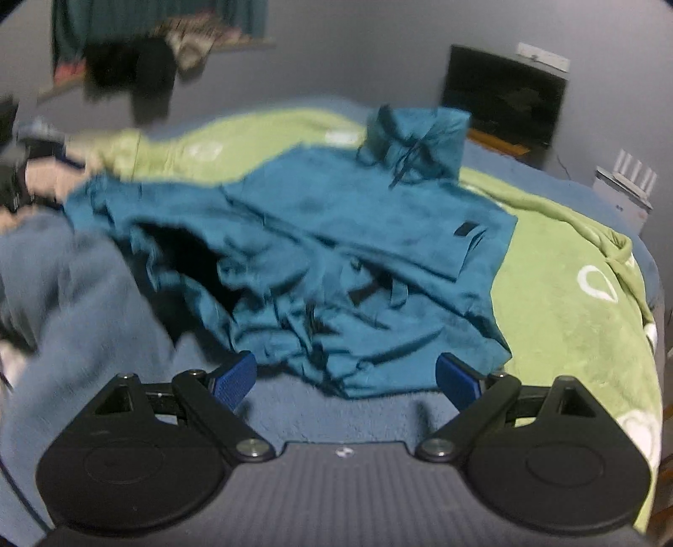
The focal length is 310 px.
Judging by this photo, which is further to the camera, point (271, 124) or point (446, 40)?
point (446, 40)

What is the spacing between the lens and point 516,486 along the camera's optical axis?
0.130 ft

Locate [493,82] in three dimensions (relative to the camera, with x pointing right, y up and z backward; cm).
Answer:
(98.6, 131.6, -156.6)

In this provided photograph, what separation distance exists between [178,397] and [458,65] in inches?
94.14

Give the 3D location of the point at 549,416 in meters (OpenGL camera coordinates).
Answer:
(0.050, -0.033, -0.058)

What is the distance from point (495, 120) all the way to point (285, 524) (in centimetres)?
222.5

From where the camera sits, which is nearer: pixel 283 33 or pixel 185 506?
pixel 185 506

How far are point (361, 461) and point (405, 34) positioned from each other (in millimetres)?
2814

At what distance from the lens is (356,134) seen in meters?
0.902

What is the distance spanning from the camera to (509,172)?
2.803ft

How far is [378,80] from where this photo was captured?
7.496 feet

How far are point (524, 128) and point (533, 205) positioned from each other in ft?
4.600

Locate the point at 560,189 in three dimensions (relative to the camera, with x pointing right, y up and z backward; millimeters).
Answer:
(690, 294, -783)

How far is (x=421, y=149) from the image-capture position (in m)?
0.717

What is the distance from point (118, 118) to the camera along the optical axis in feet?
4.595

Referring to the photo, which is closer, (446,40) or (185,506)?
(185,506)

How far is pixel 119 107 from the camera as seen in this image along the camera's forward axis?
4.471 feet

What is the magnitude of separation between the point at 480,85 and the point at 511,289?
6.267 feet

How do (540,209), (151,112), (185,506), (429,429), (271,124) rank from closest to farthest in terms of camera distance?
(185,506)
(429,429)
(540,209)
(271,124)
(151,112)

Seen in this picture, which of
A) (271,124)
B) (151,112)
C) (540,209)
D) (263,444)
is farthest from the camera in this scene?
(151,112)

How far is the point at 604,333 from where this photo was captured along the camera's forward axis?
36.0 centimetres

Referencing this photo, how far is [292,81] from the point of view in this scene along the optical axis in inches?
93.70

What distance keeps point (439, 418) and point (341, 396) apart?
0.102 metres
